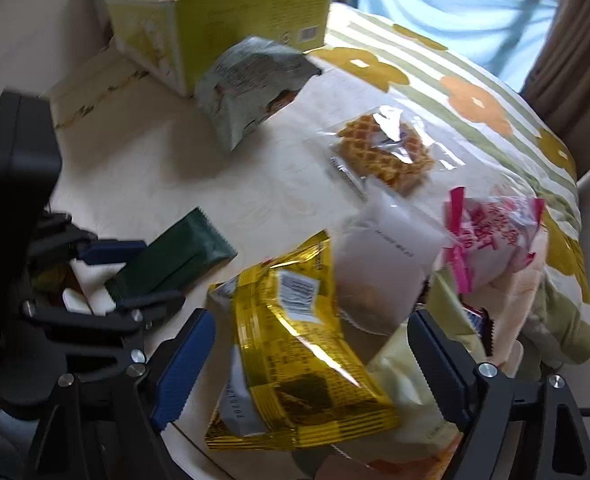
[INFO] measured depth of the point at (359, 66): 65.6 centimeters
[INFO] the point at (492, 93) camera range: 69.7 centimeters
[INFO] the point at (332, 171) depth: 23.5 centimeters
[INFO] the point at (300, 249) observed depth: 15.4 centimeters
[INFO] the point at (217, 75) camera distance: 20.0 centimeters
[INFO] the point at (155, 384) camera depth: 6.5 centimeters
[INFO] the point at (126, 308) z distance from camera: 12.7 centimeters
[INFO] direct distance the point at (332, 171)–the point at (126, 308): 19.2 centimeters
